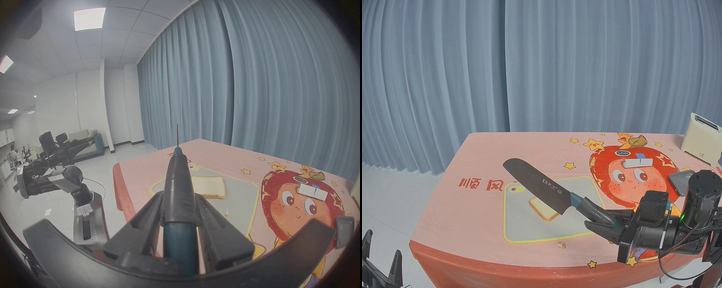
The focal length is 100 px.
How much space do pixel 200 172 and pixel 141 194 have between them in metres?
0.196

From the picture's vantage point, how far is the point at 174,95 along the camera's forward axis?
1.597 metres

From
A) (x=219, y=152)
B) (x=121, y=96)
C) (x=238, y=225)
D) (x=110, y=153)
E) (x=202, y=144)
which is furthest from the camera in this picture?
(x=121, y=96)

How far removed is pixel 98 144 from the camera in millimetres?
2213

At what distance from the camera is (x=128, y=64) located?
2486 mm

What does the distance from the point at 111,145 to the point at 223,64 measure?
317.0 cm

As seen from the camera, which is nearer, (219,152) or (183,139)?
(219,152)

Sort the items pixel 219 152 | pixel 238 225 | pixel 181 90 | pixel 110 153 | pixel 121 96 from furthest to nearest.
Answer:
pixel 121 96 → pixel 110 153 → pixel 181 90 → pixel 219 152 → pixel 238 225

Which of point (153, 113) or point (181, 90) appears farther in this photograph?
point (153, 113)

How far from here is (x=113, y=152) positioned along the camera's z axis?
2603 millimetres

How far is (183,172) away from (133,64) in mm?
4021

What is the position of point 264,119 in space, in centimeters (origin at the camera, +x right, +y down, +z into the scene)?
(79.0, -22.2, 71.4)

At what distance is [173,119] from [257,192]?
1.716 metres

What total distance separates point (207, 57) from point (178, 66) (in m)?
0.588

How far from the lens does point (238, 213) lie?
16.0 centimetres

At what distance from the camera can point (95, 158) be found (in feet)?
7.305

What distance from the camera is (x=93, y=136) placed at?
6.881 feet

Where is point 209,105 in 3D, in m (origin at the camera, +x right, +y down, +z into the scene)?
(0.365, -0.476, 1.140)

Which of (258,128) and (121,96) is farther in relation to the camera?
(121,96)

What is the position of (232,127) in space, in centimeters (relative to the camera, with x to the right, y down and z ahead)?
(56.5, -17.9, 97.4)

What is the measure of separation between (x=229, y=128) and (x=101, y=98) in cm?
319.6

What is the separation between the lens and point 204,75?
3.485 feet

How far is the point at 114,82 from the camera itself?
2589mm
